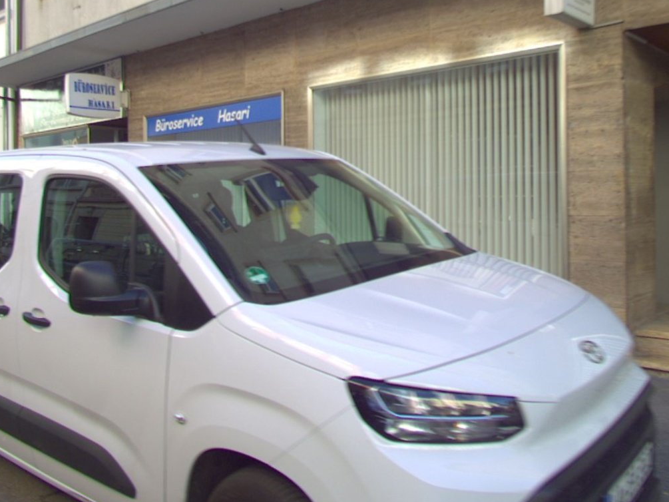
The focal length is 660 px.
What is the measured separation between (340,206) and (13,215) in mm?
1571

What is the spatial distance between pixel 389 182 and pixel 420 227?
39 centimetres

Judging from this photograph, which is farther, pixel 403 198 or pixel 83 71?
pixel 83 71

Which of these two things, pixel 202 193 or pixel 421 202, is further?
pixel 421 202

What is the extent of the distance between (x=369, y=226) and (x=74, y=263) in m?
3.18

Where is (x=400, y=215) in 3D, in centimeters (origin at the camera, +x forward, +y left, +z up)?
(334, -33, 18)

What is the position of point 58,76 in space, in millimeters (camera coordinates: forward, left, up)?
(11113, 4707, 2891)

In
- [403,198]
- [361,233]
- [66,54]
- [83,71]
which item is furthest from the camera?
[83,71]

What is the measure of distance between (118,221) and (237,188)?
1.63 ft

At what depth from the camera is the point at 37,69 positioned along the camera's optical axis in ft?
35.0

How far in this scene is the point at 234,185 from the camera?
265 centimetres

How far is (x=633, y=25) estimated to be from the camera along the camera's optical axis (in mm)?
5023

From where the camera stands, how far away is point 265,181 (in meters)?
2.85

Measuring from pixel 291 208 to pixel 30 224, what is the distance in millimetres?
1200

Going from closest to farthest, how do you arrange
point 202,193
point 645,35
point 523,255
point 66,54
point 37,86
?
point 202,193 < point 523,255 < point 645,35 < point 66,54 < point 37,86

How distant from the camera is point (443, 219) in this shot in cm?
343

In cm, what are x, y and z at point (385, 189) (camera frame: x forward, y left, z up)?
(337, -26, 31)

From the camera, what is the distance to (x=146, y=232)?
12.2 feet

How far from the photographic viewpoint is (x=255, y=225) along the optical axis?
2518 millimetres

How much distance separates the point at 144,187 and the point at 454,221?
1654 mm

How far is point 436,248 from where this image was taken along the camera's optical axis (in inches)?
118

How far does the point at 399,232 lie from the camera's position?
3.29 meters

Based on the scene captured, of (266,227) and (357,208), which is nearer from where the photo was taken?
(266,227)
